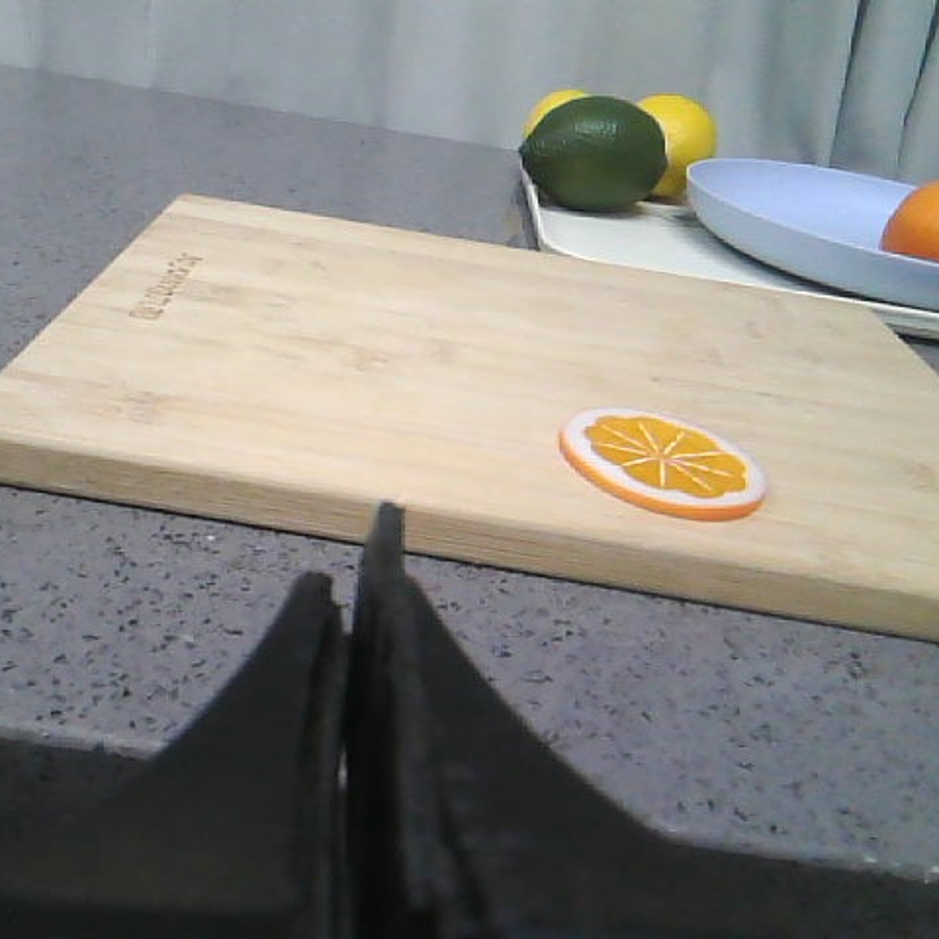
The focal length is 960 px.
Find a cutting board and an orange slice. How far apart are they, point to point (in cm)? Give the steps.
Cutting board: pixel (278, 370), depth ~ 30.6 cm
Orange slice: pixel (658, 460), depth ~ 27.8 cm
Difference in the image plane ~ 11.6 cm
Depth difference = 30.6 - 27.8 = 2.8 cm
Distance = sqrt(difference in the image plane**2 + depth difference**2) = sqrt(11.6**2 + 2.8**2) = 11.9 cm
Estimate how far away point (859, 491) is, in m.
0.288
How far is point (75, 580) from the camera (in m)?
0.227
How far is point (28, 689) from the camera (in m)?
0.196
